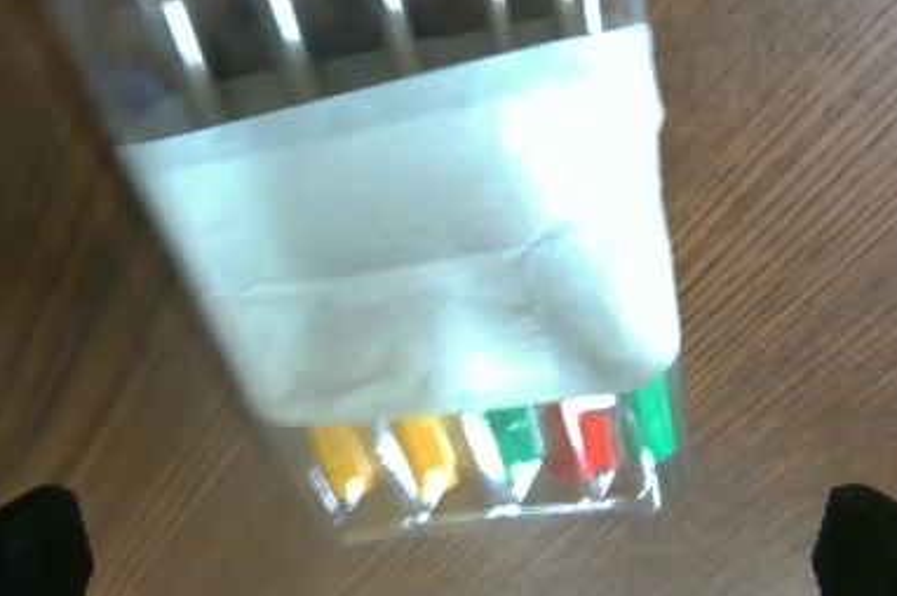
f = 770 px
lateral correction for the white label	4 mm to the left
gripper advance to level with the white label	23 mm
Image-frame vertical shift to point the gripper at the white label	Up
